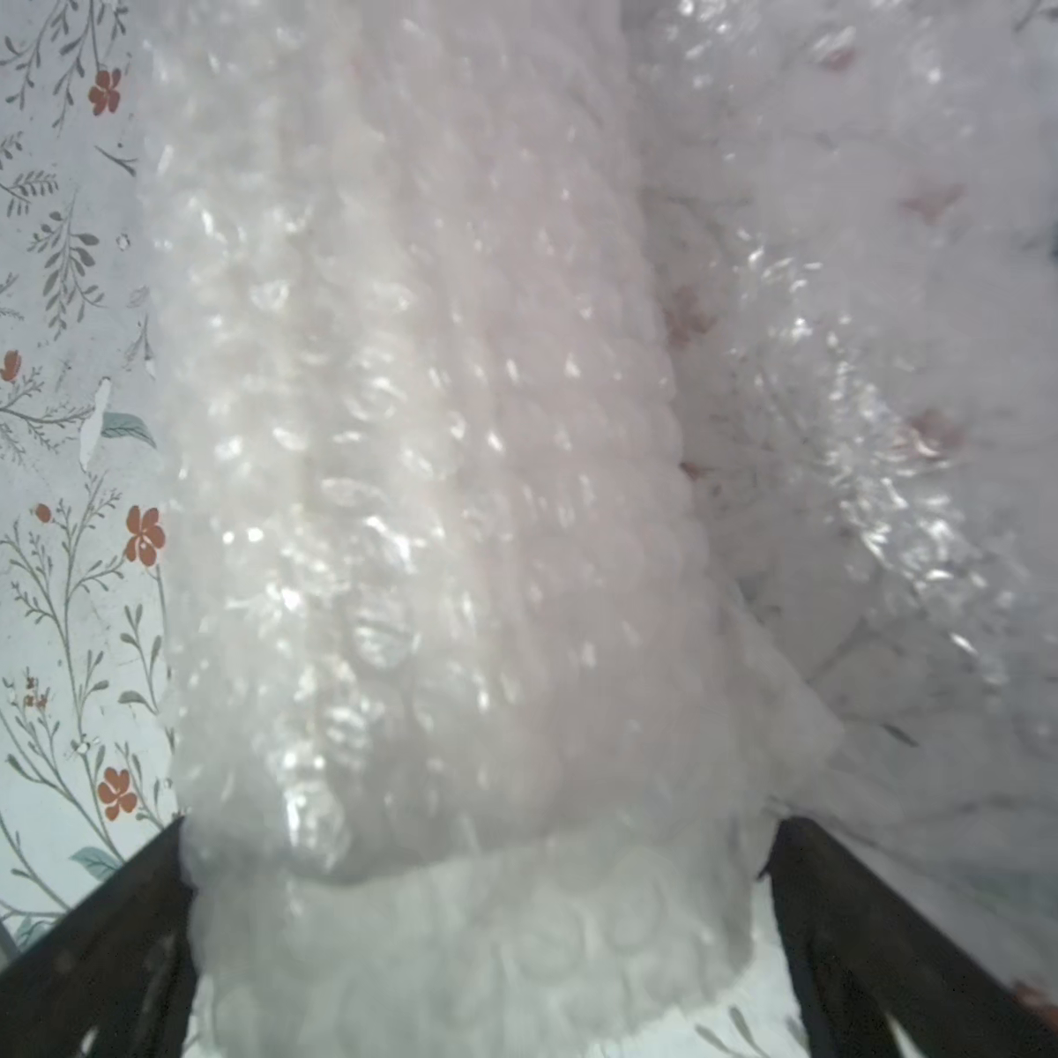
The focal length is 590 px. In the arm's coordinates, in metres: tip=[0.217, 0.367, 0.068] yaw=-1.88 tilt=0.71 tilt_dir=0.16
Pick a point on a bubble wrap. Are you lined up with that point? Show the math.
Bubble wrap: at (393, 446)
Going straight down, the gripper lands at: (577, 778)
Error right in the picture ~ -0.002 m
Error up in the picture ~ 0.056 m
Picture right, in the arm's axes = (cos(yaw), sin(yaw)) = (cos(-1.88), sin(-1.88)) = (-0.304, -0.953)
Picture up, in the arm's axes = (-sin(yaw), cos(yaw)) = (0.953, -0.304)
Move = error right * picture right + error up * picture up = -0.002 * (-0.304, -0.953) + 0.056 * (0.953, -0.304) = (0.054, -0.015) m
Target = tip + move = (0.217, 0.367) + (0.054, -0.015) = (0.271, 0.352) m
Distance to move = sqrt(0.054**2 + (-0.015)**2) = 0.056 m
Lined up (within 0.02 m)? 0.056 >= 0.02, so no
